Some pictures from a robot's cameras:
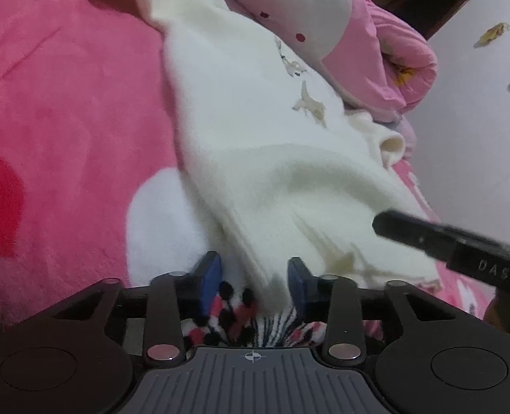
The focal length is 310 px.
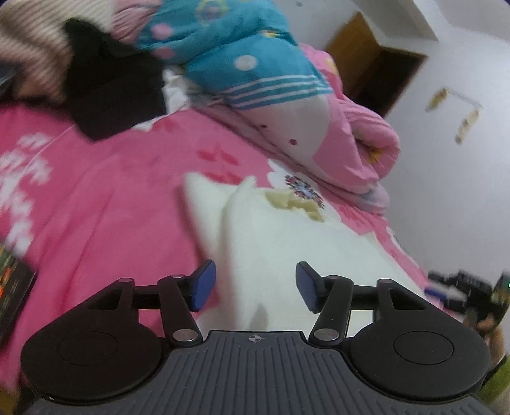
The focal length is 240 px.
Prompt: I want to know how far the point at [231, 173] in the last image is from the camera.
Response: 0.457 m

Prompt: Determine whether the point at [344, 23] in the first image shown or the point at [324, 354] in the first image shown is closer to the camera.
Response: the point at [324, 354] in the first image shown

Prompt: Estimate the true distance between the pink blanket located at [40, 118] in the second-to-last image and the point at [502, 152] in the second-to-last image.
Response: 1.858 m

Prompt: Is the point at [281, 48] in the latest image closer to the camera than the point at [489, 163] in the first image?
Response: yes

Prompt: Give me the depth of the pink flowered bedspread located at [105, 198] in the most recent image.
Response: 0.205 m

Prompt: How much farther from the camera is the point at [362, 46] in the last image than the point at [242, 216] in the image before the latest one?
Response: 1.887 m

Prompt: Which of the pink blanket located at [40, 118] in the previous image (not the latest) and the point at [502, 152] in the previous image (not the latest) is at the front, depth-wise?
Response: the pink blanket located at [40, 118] in the previous image (not the latest)

